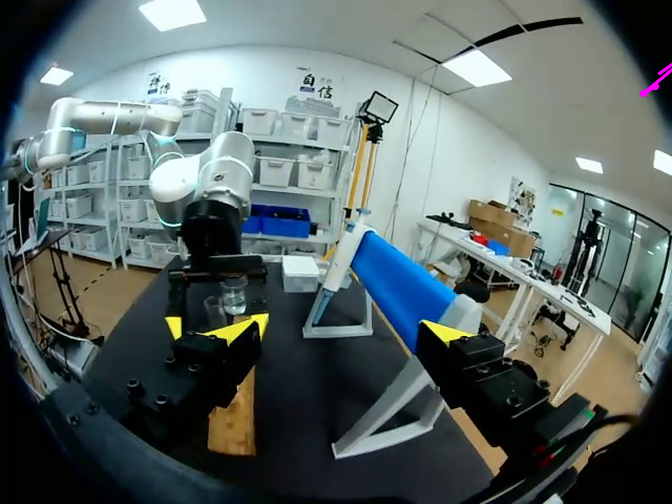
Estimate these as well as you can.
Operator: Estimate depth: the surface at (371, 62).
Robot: 196.3 cm
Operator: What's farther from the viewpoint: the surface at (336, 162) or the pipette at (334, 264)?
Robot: the surface at (336, 162)
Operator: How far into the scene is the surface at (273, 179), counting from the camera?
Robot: 167.7 cm
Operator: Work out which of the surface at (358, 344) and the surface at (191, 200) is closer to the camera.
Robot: the surface at (191, 200)
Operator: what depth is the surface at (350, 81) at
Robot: 202.4 cm
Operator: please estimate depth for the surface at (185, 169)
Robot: 30.3 cm
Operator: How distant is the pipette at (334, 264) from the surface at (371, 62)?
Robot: 277.3 cm
